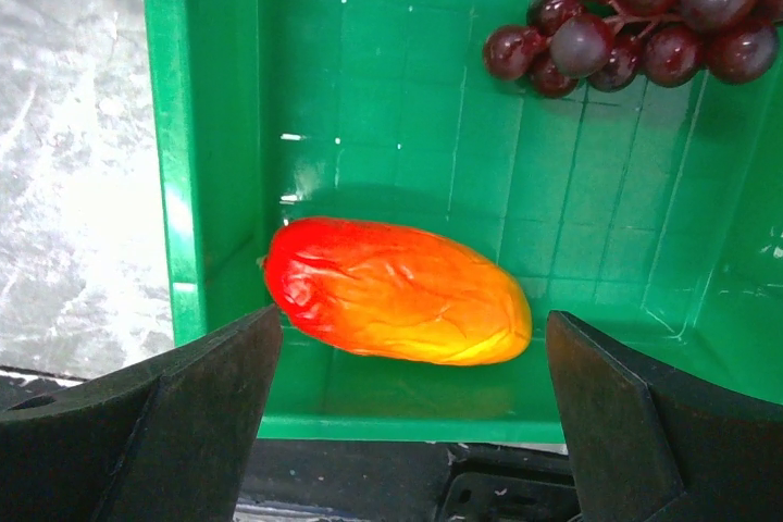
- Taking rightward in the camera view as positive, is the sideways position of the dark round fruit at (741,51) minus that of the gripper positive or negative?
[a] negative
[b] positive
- b
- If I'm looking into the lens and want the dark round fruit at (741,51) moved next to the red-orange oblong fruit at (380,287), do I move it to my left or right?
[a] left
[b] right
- b
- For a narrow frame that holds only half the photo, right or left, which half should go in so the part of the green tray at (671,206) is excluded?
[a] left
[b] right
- a
